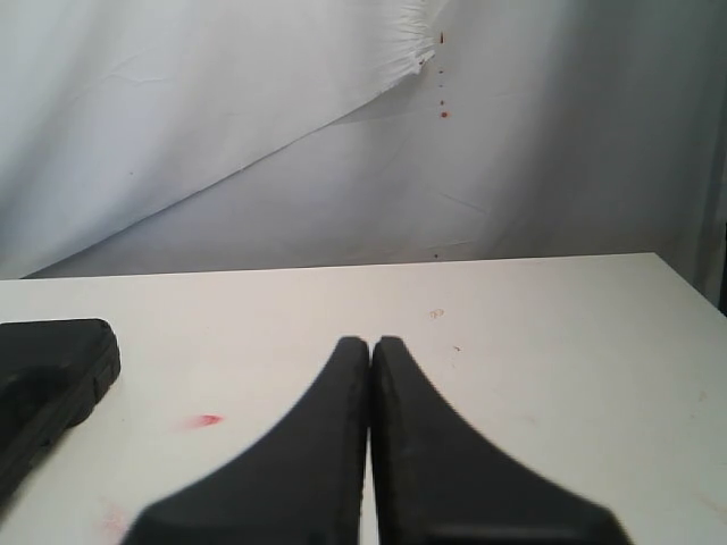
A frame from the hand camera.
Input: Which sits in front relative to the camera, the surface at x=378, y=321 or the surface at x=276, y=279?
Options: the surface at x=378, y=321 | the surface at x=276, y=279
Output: the surface at x=378, y=321
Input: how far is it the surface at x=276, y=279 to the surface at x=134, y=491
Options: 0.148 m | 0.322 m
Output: 0.322 m
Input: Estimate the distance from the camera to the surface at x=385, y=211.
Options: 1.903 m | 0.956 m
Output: 0.956 m
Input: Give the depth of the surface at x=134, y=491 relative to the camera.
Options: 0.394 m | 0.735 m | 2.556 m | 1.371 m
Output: 0.394 m
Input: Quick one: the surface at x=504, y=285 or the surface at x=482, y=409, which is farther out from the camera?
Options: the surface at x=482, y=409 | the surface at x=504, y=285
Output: the surface at x=504, y=285
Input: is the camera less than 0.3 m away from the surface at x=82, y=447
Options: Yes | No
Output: No
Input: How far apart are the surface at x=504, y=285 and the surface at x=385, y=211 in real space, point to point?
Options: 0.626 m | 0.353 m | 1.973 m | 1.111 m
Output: 0.353 m
